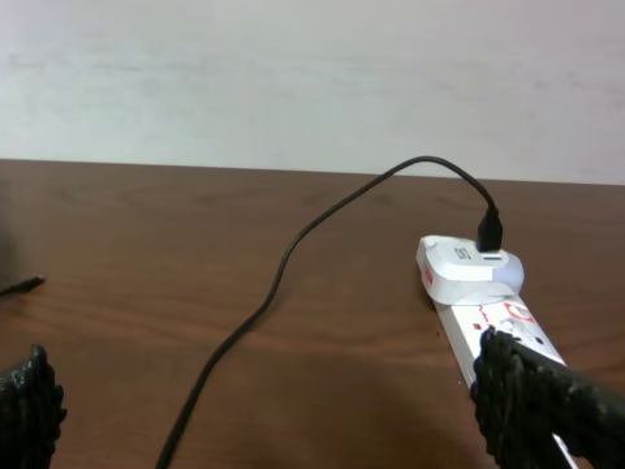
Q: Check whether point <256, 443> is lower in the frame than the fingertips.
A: yes
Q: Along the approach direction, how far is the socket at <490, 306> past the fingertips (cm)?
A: around 19.7 centimetres
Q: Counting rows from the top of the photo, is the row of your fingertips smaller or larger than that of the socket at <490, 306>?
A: larger
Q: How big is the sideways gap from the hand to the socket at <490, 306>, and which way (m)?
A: right by 0.178 metres
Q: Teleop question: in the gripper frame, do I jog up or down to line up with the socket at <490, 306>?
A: down
